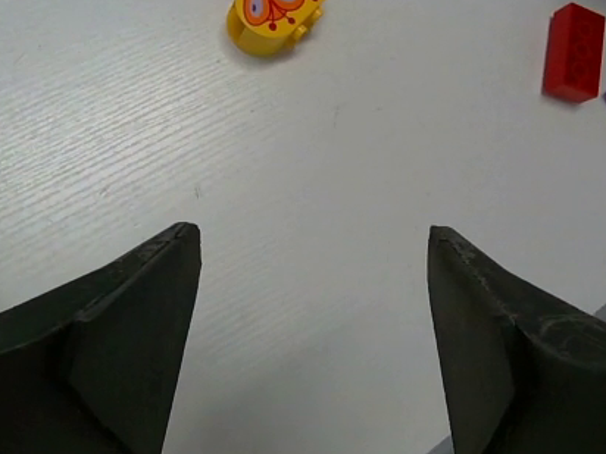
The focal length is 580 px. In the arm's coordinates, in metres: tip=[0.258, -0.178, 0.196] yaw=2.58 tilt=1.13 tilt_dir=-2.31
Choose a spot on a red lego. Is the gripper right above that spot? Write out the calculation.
Red lego: pixel (575, 30)
Where the gripper would land: (205, 271)
Offset right in the picture: about 0.246 m
Offset up in the picture: about 0.171 m
Picture right, in the arm's axes = (cos(yaw), sin(yaw)) = (cos(2.58), sin(2.58)) = (-0.846, 0.533)
Picture up, in the arm's axes = (-sin(yaw), cos(yaw)) = (-0.533, -0.846)
Move = offset right * picture right + offset up * picture up = 0.246 * (-0.846, 0.533) + 0.171 * (-0.533, -0.846) = (-0.299, -0.014) m
New position = tip + move = (0.258, -0.178) + (-0.299, -0.014) = (-0.041, -0.192) m
Length of the move = sqrt((-0.299)^2 + (-0.014)^2) = 0.299 m
Lined up (within 0.02 m)? 0.299 >= 0.02, so no
